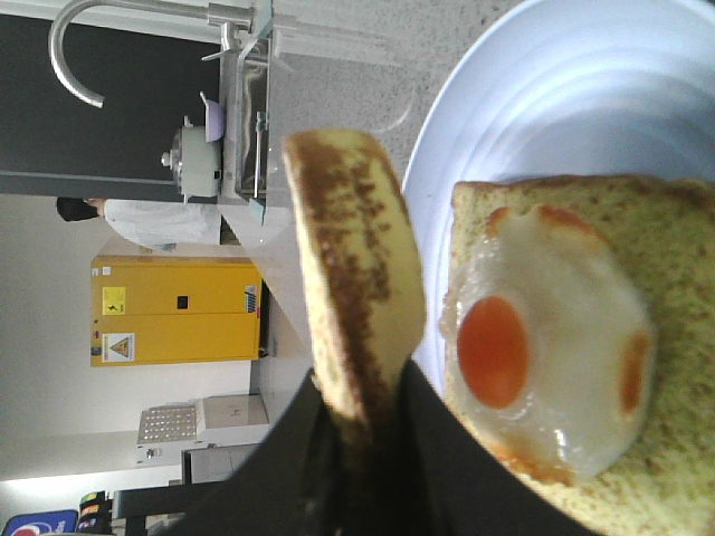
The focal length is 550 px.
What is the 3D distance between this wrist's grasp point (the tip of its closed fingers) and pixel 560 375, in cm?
6.9

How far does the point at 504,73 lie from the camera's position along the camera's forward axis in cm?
21.3

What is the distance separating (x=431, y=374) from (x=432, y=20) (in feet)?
0.68

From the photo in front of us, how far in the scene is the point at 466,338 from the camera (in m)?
0.21

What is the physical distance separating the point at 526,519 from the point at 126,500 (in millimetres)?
940

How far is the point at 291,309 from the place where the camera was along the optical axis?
702mm

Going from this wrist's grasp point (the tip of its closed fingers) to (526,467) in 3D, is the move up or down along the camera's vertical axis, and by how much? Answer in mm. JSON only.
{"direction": "down", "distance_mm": 37}

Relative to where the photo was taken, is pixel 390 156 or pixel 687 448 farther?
pixel 390 156

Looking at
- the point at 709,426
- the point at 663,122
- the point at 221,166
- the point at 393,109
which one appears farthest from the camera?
the point at 221,166

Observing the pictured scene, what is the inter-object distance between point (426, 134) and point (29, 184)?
199.1 centimetres

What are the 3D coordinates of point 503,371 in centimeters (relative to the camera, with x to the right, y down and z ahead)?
(4.9, 3.8, 18.2)

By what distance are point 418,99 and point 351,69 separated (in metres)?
0.16

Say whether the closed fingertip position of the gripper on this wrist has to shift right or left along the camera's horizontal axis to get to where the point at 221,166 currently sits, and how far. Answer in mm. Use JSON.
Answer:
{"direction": "left", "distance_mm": 439}

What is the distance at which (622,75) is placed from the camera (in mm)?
173

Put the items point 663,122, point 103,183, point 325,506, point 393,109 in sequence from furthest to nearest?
point 103,183 → point 393,109 → point 663,122 → point 325,506

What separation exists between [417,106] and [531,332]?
0.21 metres

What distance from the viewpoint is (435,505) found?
0.218ft

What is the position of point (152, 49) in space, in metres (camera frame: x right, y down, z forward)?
(-0.685, -0.698, 1.883)

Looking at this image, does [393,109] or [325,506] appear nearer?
[325,506]

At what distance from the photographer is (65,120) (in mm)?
1860

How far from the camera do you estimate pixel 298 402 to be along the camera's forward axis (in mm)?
95

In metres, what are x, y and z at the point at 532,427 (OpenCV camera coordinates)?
(0.055, 0.053, 0.172)

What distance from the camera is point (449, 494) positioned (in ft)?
0.22

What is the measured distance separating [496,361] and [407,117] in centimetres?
21.6

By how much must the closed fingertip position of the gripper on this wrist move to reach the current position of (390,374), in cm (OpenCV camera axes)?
(0.3, -1.2, -2.5)

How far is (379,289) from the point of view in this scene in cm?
9.1
